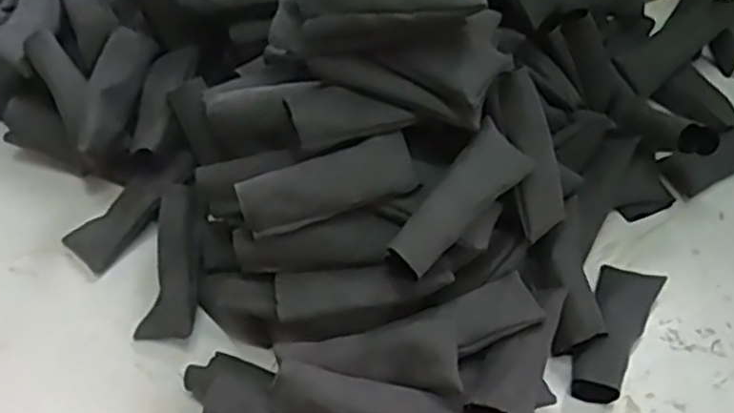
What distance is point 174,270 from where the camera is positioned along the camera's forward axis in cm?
50.9

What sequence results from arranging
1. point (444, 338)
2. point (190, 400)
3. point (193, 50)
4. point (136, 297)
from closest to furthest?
point (444, 338) → point (190, 400) → point (136, 297) → point (193, 50)

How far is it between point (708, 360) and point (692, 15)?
35.1 cm

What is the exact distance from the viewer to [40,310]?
1.730 feet

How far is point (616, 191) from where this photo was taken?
0.54 m

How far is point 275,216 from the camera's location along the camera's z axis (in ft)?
1.44

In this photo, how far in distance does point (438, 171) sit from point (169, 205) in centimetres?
19.0

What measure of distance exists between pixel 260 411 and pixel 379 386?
0.226 feet

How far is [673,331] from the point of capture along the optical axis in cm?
48.0

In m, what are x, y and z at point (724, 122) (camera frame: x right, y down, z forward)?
(0.284, -0.067, 0.581)

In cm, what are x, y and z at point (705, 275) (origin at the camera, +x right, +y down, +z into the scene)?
(24.0, 4.8, 50.9)

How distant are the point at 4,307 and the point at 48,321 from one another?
36 millimetres

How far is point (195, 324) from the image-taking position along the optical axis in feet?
1.69

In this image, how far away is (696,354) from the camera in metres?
0.47

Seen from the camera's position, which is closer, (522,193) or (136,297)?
(522,193)

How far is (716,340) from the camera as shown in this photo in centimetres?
47.2

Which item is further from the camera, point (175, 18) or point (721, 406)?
point (175, 18)

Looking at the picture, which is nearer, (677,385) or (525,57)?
(677,385)

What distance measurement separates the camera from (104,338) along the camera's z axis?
50.6 centimetres

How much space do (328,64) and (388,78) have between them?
0.119 feet

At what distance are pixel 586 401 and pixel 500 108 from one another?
0.19 metres

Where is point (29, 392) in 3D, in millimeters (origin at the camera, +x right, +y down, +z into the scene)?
(-211, 118, 485)

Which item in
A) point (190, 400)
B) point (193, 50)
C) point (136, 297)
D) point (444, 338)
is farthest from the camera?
point (193, 50)
